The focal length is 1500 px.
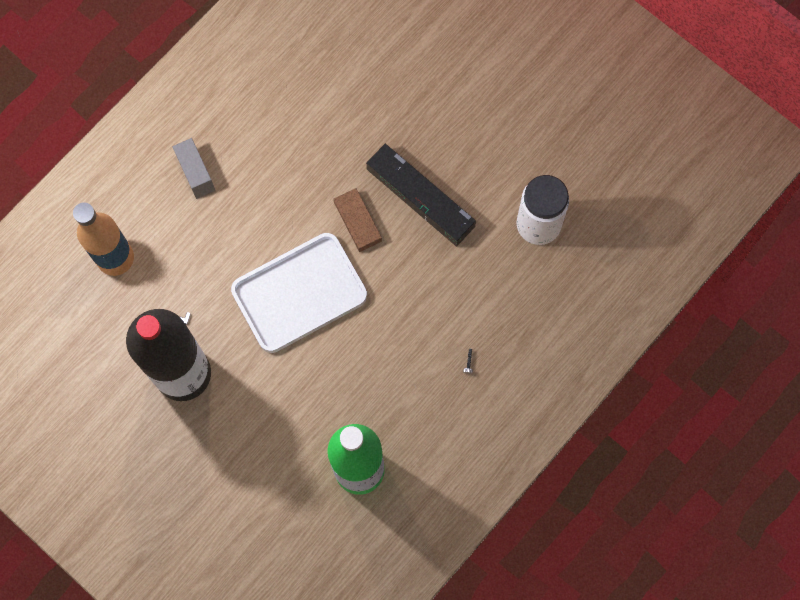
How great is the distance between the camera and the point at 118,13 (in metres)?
3.347

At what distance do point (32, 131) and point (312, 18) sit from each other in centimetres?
106.0

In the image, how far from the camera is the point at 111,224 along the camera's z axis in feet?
7.257

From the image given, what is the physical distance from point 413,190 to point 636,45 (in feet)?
1.466

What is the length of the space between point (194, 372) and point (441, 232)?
17.87 inches

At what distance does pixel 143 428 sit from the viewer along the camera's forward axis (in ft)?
7.511

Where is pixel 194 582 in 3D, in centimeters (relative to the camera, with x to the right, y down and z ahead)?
(-30.6, 42.0, 223.1)

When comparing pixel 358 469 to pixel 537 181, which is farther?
pixel 537 181

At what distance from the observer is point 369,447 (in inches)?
80.83

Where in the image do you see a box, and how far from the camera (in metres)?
(357, 220), 2.345 metres

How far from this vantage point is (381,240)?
2352mm

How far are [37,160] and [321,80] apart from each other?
1.066 m

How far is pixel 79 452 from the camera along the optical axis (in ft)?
7.484

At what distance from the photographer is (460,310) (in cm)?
233.0

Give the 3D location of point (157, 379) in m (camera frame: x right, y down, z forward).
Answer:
(-0.346, 0.113, 2.141)

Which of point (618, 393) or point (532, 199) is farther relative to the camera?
point (618, 393)

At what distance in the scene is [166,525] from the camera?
88.67 inches

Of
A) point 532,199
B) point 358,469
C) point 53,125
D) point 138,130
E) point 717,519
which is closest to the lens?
point 358,469
